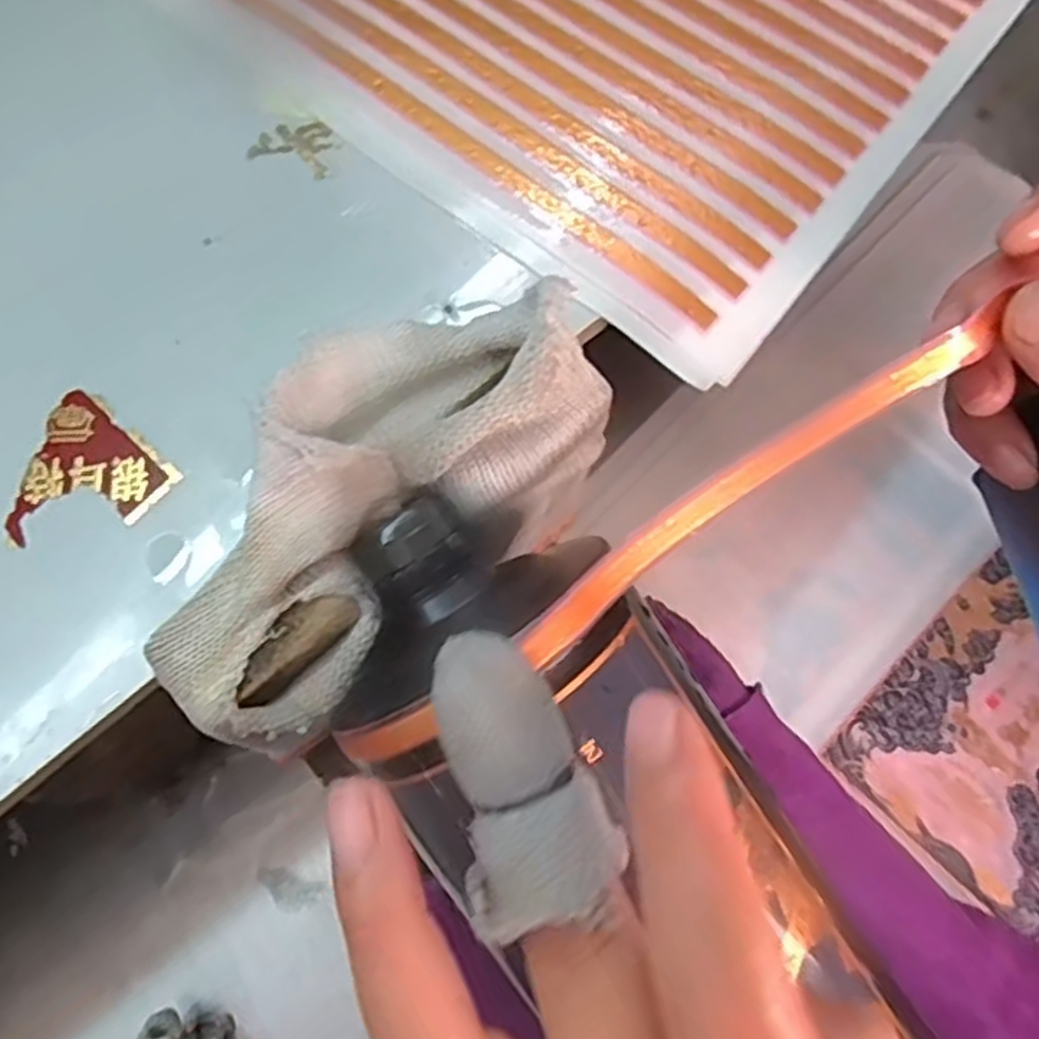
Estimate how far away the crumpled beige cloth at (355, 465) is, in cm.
20.2
